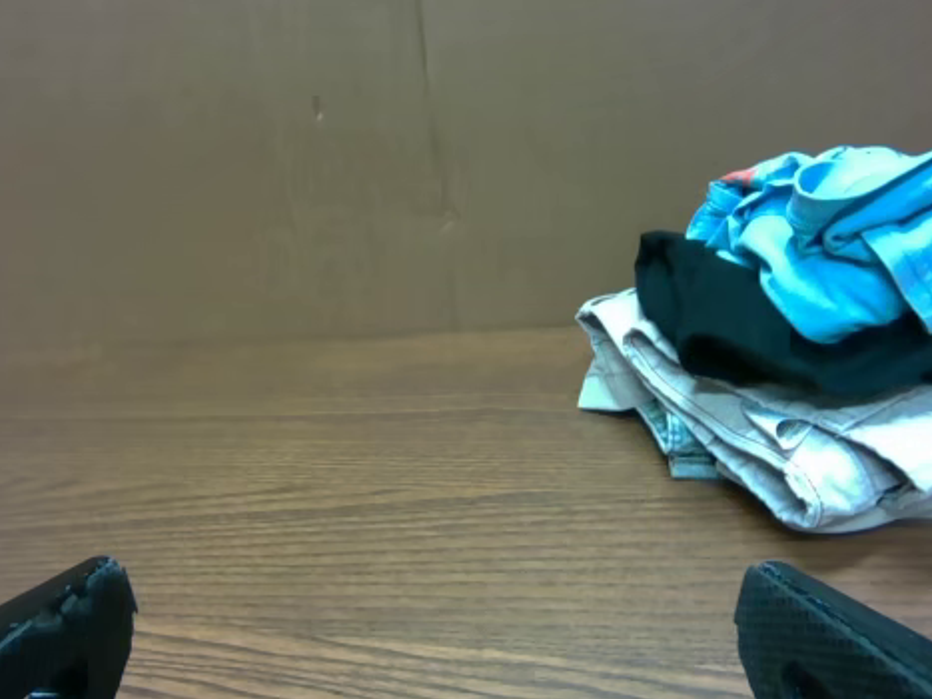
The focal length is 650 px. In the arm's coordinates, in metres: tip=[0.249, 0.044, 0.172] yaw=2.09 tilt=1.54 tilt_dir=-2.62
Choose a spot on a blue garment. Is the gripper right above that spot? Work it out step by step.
Blue garment: at (881, 232)
Going straight down, the gripper lands: below the image
Gap right in the image ≈ 0.205 m
Gap up in the image ≈ 0.225 m
Image right, in the arm's axes = (cos(yaw), sin(yaw)) = (cos(2.09), sin(2.09)) = (-0.496, 0.868)
Image up, in the arm's axes = (-sin(yaw), cos(yaw)) = (-0.868, -0.496)
Move = gap right × image right + gap up × image up = 0.205 × (-0.496, 0.868) + 0.225 × (-0.868, -0.496) = (-0.297, 0.066) m
Goal = tip + move = (0.249, 0.044) + (-0.297, 0.066) = (-0.048, 0.110) m
Length of the move = √((-0.297)² + 0.066²) = 0.304 m
Lined up (within 0.02 m)? 0.304 ≥ 0.02, so no
